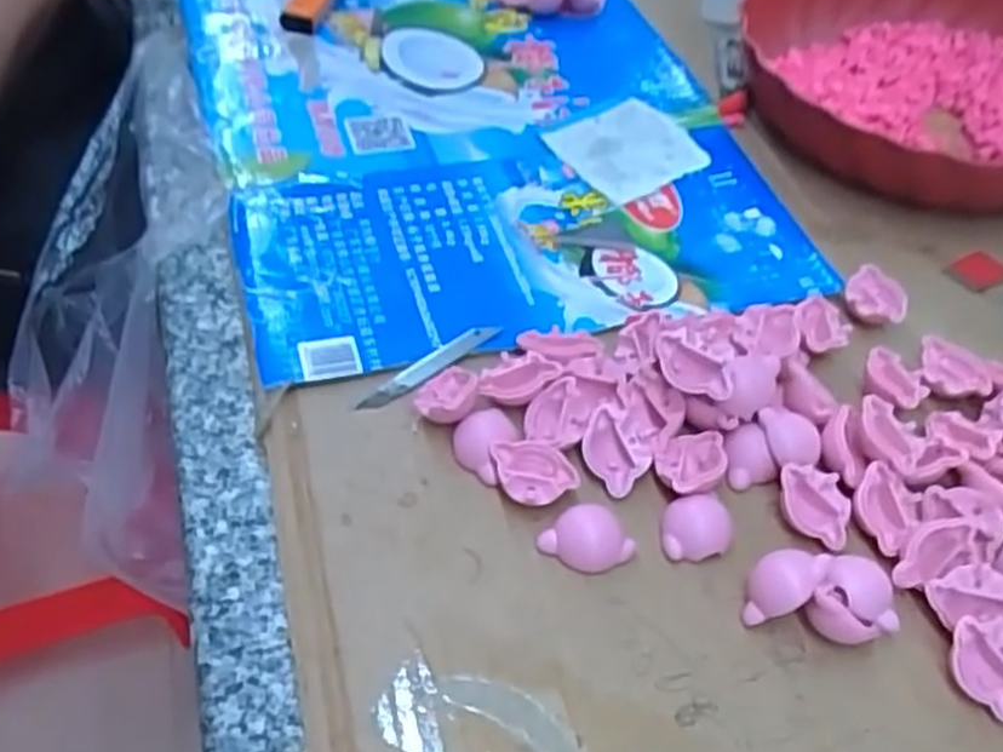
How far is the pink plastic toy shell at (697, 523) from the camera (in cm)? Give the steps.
Opposite edges: (661, 527), (733, 527)
True span ≈ 2.9 cm
Apparent span = 733 − 661 = 72 px
Focal length ≈ 910 px
Distance from the camera = focal length × true span / apparent span = 910 × 2.9 / 72 = 36.7 cm
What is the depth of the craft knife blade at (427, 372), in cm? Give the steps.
Opposite edges: (363, 409), (491, 327)
True span ≈ 7.0 cm
Apparent span = √((491 − 363)² + (409 − 327)²) = 152 px
Distance from the camera = focal length × true span / apparent span = 910 × 7.0 / 152 = 41.9 cm
